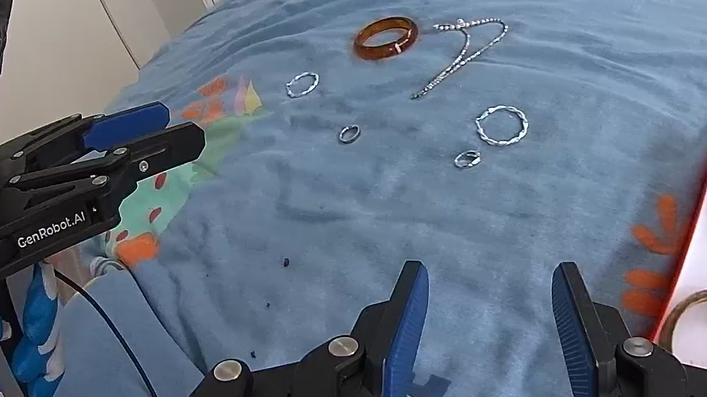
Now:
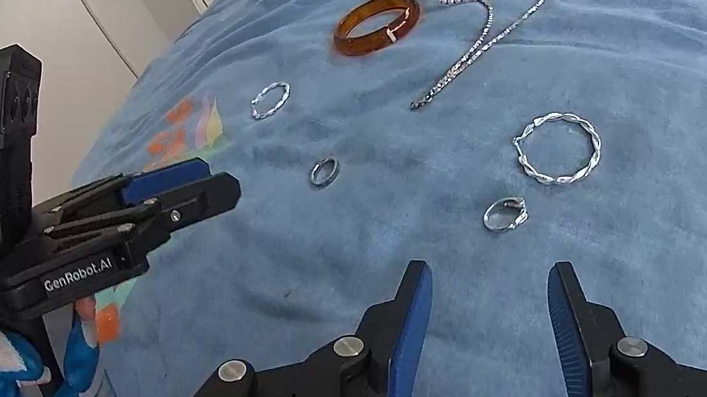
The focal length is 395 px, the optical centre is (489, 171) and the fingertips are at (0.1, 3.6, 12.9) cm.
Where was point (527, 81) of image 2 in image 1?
[486, 86]
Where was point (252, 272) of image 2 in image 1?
[293, 195]
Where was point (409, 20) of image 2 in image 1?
[410, 39]
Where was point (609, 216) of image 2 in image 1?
[527, 162]
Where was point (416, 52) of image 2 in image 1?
[414, 61]
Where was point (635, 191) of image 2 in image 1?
[544, 150]
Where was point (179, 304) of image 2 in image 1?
[225, 221]
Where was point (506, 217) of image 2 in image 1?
[467, 161]
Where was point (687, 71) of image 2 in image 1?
[591, 85]
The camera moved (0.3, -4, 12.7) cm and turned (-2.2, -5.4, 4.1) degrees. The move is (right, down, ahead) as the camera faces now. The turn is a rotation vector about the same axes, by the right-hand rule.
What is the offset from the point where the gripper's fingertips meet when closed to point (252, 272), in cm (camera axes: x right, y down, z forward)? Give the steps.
Same point in image 1: (293, 195)
Lens distortion: too large to triangulate
Depth by eye ≈ 19.6 cm
Right of the camera ≈ -13.9 cm
Down from the camera ≈ 5.9 cm
From the fingertips = (right, down, depth) - fingertips = (-13.9, 5.9, 19.6) - (0.1, 3.6, 12.9) = (-14.0, 2.3, 6.7) cm
Would closing now pinch that exact spot? no
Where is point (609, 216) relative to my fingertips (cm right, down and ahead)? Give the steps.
Same point in image 1: (527, 162)
Lens distortion: small
With the camera's turn undone = (527, 162) rotated by (2.2, 5.4, -4.1) degrees = (564, 142)
Shift in y = 142 - 216 = -74 px
Pixels from centre = 142 - 171 = -29 px
Depth = (focal length · move down - pixels from centre · move ahead) / shift = (395 · (-4) - (-29) · 12.7) / (-74) = (-1580 - (-368.3)) / (-74) = -1211.7 / (-74) = 16.4 cm
Right of the camera ≈ 5.2 cm
Down from the camera ≈ 2.0 cm
From the fingertips = (right, down, depth) - fingertips = (5.2, 2.0, 16.4) - (0.1, 3.6, 12.9) = (5.1, -1.6, 3.5) cm
Would closing now pinch that exact spot? no
